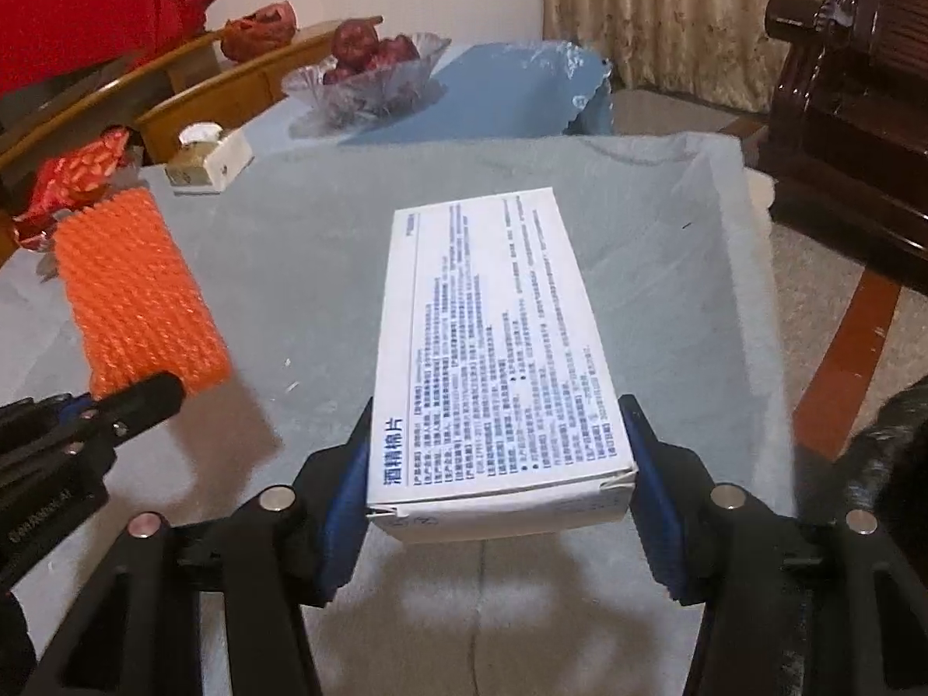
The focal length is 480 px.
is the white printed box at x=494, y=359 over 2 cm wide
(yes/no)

Yes

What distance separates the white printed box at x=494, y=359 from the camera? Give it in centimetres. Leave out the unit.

10.8

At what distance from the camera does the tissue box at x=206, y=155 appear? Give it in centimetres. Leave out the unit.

52.7

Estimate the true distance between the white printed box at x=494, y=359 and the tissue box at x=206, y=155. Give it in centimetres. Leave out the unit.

59.8

